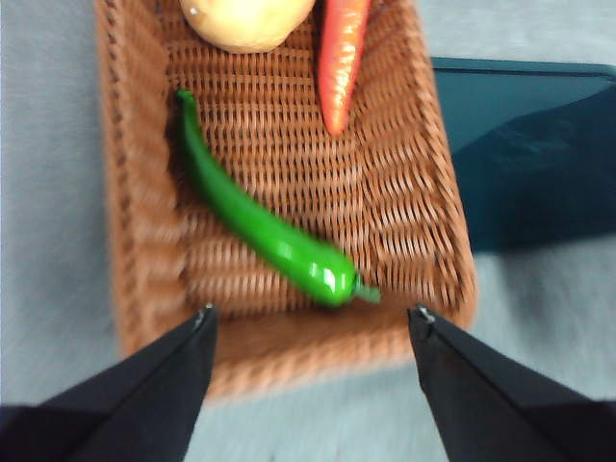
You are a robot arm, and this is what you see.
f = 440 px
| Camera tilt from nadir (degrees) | 21 deg |
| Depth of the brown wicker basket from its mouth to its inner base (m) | 0.055 m |
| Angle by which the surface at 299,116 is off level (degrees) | 1 deg |
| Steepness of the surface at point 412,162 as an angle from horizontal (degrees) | 64 deg |
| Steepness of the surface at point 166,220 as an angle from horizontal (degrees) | 70 deg |
